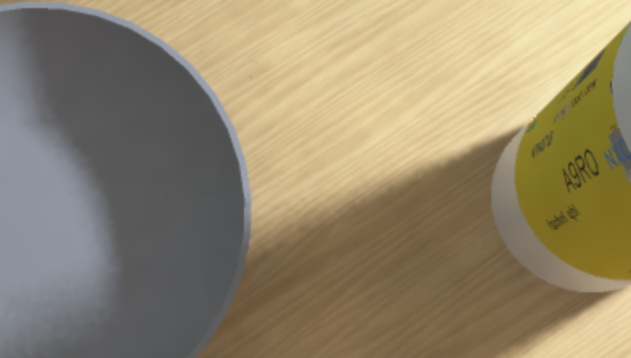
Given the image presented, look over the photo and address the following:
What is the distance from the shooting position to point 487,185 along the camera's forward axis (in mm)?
513

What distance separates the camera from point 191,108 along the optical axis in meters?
0.48

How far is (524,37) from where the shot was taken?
20.96 inches

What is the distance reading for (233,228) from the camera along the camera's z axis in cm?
46.1

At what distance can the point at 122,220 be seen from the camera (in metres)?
0.49

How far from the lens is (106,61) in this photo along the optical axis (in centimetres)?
48.5

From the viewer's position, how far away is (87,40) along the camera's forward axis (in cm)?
48.0

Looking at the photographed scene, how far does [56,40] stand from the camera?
48.1 centimetres
